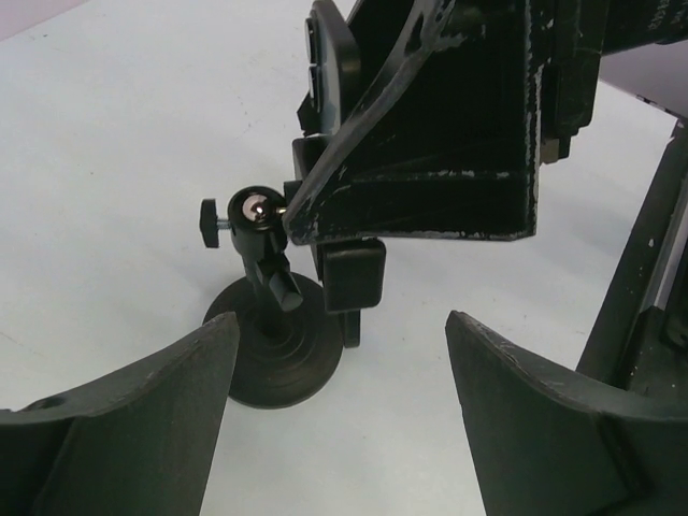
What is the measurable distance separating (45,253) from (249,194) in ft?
0.876

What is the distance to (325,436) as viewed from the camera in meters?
0.312

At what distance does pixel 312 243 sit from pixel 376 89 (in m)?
0.059

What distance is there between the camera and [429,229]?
139mm

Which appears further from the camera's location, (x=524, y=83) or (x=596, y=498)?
(x=524, y=83)

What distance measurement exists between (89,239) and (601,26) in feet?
1.302

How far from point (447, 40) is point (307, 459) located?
0.941ft

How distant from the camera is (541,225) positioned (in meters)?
0.433

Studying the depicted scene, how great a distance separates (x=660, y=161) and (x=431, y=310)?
1.201ft

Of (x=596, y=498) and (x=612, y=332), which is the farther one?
(x=612, y=332)

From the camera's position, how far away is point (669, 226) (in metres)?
0.450

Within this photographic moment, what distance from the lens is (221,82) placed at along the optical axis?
19.09 inches

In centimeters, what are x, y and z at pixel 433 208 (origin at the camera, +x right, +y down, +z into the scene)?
(2.8, -1.7, 13.6)

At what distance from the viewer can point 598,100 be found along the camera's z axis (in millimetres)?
545

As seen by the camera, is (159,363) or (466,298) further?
(466,298)

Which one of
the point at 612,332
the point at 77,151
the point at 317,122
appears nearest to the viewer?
the point at 317,122

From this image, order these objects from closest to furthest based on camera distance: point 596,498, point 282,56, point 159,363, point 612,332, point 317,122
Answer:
point 596,498
point 159,363
point 317,122
point 612,332
point 282,56

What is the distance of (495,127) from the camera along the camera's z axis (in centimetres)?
11.9

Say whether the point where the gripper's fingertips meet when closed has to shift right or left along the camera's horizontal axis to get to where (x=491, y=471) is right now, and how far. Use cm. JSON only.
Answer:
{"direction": "right", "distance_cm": 3.8}

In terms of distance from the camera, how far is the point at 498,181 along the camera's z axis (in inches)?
4.96

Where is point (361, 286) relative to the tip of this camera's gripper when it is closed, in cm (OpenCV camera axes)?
(0.8, -0.7, 3.1)

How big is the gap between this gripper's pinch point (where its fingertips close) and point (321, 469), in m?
0.202

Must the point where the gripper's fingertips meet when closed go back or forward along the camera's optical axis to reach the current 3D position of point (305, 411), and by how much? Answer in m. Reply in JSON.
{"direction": "forward", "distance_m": 0.170}

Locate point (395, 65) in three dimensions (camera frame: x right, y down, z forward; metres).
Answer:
(0.013, -0.054, 0.115)

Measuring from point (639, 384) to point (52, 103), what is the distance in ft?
2.052

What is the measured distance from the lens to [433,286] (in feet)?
1.260

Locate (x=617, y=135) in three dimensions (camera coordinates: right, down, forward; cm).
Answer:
(33.4, -15.5, 51.4)
